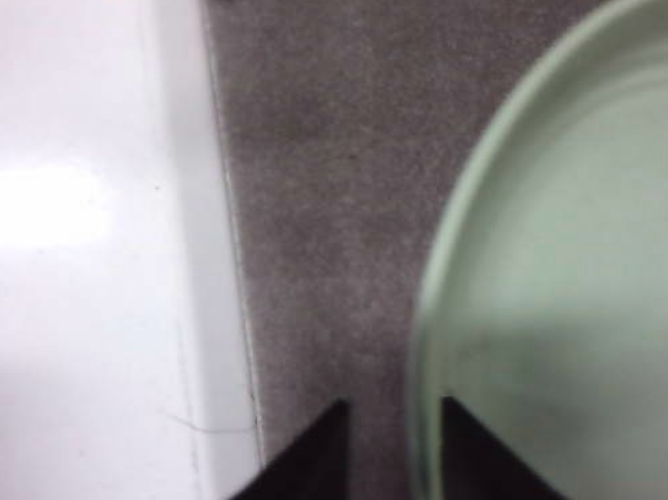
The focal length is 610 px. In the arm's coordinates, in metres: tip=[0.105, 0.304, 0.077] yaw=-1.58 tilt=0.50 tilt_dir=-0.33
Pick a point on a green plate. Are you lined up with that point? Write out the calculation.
Green plate: at (626, 222)
Going straight down, the gripper lands at: (362, 393)
Offset right in the picture ≈ 0.082 m
Offset up in the picture ≈ 0.053 m
Picture right, in the arm's axes = (cos(yaw), sin(yaw)) = (cos(-1.58), sin(-1.58)) = (-0.009, -1.000)
Picture up, in the arm's axes = (-sin(yaw), cos(yaw)) = (1.000, -0.009)
Move = offset right · picture right + offset up · picture up = 0.082 · (-0.009, -1.000) + 0.053 · (1.000, -0.009) = (0.052, -0.082) m
Target = tip + move = (0.105, 0.304) + (0.052, -0.082) = (0.157, 0.222) m
Length of the move = √(0.052² + (-0.082)²) = 0.097 m
Lined up (within 0.02 m)? 0.097 ≥ 0.02, so no
